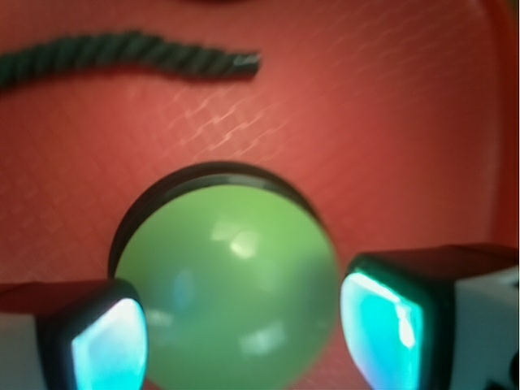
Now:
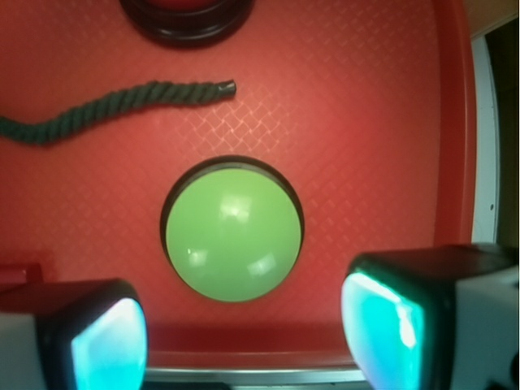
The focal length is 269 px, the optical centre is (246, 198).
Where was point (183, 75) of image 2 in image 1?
[182, 33]
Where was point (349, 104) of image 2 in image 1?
[402, 119]
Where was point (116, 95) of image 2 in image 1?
[73, 43]
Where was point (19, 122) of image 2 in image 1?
out of view
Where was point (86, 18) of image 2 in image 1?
out of view
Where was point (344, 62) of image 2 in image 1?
[401, 63]
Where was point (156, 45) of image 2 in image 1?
out of view
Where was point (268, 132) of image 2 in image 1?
[293, 137]
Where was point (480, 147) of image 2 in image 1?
out of view
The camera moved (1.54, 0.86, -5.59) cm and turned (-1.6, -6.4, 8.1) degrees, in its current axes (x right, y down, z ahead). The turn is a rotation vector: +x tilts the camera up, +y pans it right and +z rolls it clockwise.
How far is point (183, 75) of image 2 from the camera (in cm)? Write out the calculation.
Same point in image 1: (182, 33)
Lens distortion: too large to triangulate
Depth by eye: about 16.5 cm
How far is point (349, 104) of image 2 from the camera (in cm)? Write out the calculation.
Same point in image 1: (402, 119)
Lens distortion: too large to triangulate
Depth by eye: about 17.1 cm
